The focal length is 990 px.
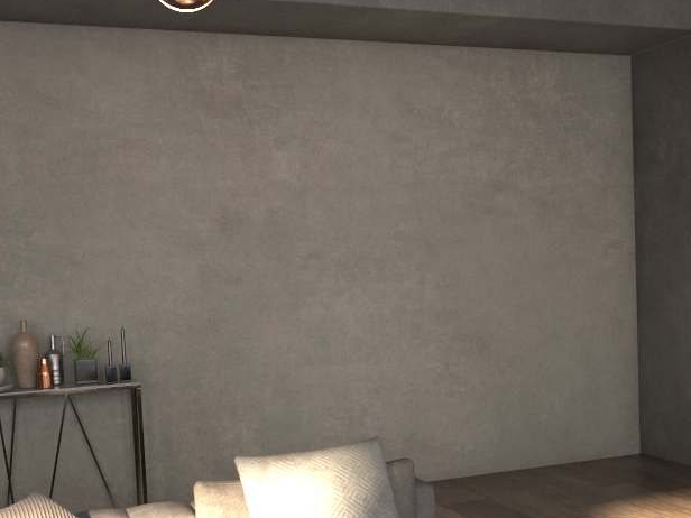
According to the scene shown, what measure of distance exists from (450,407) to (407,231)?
1160 millimetres

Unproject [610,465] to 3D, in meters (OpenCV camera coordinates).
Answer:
(1.76, 1.37, 6.40)

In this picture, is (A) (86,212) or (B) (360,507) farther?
(A) (86,212)

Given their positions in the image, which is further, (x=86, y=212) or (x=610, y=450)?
(x=610, y=450)

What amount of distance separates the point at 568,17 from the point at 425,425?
8.58ft

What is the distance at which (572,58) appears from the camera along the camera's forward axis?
6622mm

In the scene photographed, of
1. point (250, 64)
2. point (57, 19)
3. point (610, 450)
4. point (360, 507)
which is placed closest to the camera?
point (360, 507)

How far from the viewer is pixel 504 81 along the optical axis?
6.45 meters

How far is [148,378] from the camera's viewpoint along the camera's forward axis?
18.6ft

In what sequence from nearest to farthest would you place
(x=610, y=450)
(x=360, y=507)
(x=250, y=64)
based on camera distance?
(x=360, y=507), (x=250, y=64), (x=610, y=450)

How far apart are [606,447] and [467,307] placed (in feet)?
4.77

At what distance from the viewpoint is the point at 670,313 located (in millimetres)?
6403

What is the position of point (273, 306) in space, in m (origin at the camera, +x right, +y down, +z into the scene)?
(-0.43, 0.29, 5.92)

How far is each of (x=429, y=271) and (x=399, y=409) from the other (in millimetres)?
890

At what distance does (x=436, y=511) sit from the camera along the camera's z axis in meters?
5.44

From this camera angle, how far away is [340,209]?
6075 mm

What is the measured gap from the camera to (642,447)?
6.73 meters

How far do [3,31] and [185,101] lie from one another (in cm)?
99

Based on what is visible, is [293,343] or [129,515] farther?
[293,343]

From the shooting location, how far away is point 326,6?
5323mm

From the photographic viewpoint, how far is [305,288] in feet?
19.7

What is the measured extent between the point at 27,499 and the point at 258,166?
10.1ft

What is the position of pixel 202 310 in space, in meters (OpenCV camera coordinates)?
(-0.82, 0.30, 5.79)
